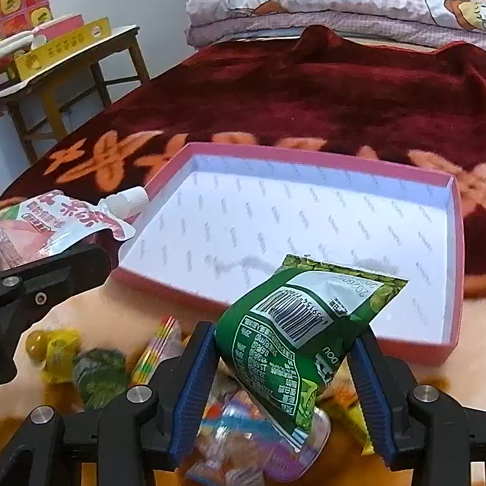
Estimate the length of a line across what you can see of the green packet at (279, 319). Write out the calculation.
Actual size ≈ 3.8 cm
Opposite edges: (243, 296), (342, 359)
Size in the image = √((342 - 243)² + (359 - 296)²) = 117 px
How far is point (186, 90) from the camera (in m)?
0.601
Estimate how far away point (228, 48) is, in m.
0.805
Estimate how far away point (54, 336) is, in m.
0.215
